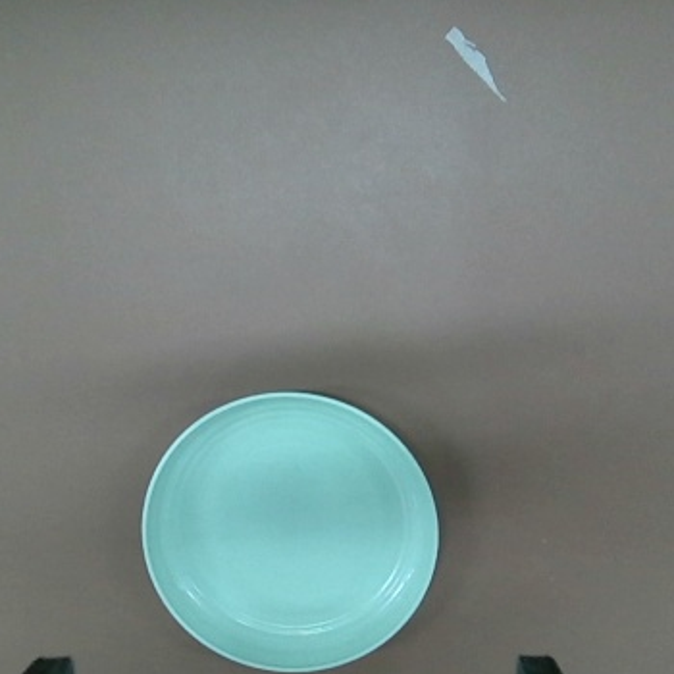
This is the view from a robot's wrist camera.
Measure the width of the green plate from the image. Roughly is fine.
0.20 meters
From the camera, how far is the green plate? Roughly is fine.
0.52 meters
